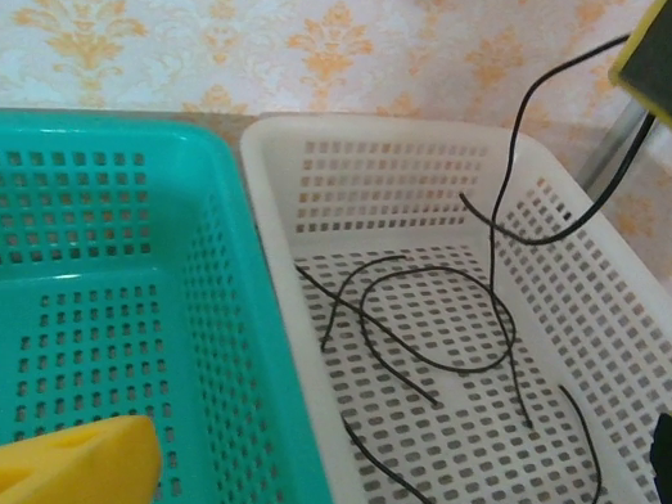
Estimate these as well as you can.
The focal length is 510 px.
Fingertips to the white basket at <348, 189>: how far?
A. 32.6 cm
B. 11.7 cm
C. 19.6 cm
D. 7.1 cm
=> A
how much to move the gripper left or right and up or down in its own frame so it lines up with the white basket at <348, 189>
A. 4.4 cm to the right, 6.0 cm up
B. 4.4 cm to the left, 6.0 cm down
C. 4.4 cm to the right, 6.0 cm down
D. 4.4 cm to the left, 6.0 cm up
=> B
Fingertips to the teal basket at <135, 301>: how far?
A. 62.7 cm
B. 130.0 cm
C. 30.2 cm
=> C
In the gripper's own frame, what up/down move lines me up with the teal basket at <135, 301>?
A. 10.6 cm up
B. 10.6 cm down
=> B
